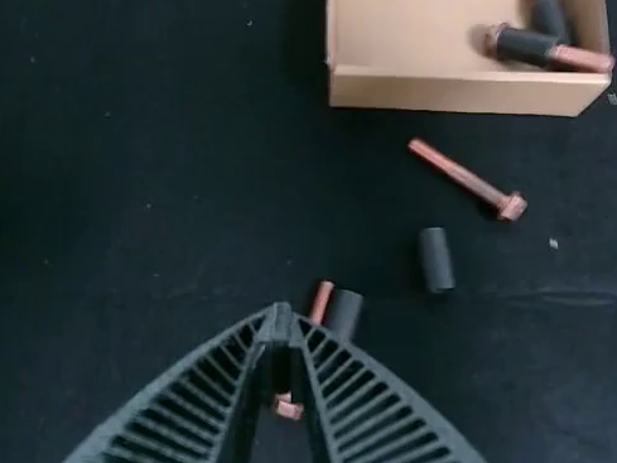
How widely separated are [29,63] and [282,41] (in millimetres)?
151

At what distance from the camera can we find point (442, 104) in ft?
1.076

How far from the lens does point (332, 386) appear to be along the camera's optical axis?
0.106m

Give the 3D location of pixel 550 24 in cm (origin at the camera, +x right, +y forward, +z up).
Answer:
(14.4, 33.9, 12.3)

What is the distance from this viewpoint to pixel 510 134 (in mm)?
336

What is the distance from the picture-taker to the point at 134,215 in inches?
12.84

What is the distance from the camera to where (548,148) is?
33.3 centimetres

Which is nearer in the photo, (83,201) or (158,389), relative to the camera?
(158,389)

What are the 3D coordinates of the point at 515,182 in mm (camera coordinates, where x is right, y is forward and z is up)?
(120, 328, 29)

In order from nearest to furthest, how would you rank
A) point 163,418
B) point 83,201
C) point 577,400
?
point 163,418, point 577,400, point 83,201

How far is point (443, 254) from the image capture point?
0.305 metres

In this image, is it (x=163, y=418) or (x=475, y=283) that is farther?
(x=475, y=283)

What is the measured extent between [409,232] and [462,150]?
0.060 m

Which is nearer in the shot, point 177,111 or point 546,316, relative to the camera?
point 546,316

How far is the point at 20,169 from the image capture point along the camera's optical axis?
0.335m

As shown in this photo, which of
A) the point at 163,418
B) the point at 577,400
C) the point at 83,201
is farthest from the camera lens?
the point at 83,201

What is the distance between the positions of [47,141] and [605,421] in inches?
13.54

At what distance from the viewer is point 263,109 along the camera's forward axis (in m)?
0.344

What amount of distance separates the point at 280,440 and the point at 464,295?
0.125 meters

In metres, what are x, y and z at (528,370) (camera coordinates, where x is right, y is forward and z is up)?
(0.117, 0.296, -0.074)

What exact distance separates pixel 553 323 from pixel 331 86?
0.585 ft

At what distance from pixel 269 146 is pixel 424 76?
3.80 inches

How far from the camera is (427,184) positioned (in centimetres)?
32.8
